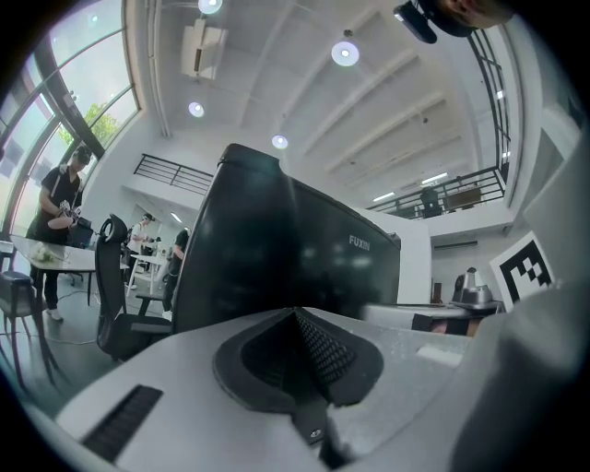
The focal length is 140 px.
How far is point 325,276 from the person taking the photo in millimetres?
171

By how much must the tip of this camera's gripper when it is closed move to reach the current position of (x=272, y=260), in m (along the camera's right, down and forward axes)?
(-0.030, -0.030, 0.031)

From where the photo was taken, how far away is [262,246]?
0.449 feet

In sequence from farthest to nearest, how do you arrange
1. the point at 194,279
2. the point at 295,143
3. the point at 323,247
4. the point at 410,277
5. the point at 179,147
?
the point at 295,143 > the point at 179,147 > the point at 410,277 > the point at 323,247 > the point at 194,279

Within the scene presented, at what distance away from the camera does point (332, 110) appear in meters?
3.680

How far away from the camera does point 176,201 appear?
346.8 centimetres

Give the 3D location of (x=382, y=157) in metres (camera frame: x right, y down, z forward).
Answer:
(3.682, -3.364, 4.810)

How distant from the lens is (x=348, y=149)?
4.991m

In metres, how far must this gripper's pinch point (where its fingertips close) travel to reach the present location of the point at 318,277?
0.060

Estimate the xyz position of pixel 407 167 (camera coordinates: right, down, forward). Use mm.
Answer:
(4917, -3033, 4675)

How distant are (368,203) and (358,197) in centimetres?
78.1

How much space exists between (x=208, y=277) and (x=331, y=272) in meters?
0.141

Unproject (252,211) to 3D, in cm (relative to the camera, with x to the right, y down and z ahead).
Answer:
(-4.2, -2.6, 13.4)

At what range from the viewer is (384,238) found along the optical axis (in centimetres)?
25.1

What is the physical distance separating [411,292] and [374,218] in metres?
1.420

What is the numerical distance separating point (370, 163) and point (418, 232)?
16.333 feet

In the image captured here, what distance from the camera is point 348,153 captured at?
197.91 inches

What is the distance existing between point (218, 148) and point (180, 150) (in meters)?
1.384

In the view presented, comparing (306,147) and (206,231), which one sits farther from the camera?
(306,147)

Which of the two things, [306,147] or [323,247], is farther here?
[306,147]

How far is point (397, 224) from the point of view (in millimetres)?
2019

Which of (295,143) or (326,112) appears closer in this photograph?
(326,112)

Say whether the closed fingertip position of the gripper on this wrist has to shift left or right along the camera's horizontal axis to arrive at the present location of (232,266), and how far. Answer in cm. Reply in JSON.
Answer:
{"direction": "left", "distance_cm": 6.5}

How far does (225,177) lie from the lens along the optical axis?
0.124 metres

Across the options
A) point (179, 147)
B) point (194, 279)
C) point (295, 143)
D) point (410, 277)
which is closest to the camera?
point (194, 279)

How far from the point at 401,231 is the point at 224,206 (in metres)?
2.566

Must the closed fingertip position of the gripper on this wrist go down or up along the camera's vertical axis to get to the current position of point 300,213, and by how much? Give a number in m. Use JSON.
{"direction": "up", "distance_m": 0.081}
